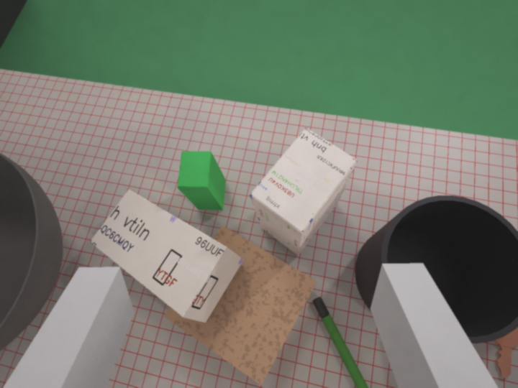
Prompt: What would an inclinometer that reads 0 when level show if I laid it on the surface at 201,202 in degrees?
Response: 90

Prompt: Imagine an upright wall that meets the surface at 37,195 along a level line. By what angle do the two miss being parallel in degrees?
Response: 5

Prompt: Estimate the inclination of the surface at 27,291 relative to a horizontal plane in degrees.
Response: 86

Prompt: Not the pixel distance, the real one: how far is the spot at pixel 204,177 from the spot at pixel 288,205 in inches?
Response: 2.8

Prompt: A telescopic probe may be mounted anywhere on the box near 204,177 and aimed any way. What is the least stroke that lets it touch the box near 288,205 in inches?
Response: 1.4

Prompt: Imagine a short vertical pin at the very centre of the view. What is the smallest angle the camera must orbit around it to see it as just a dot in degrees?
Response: 19

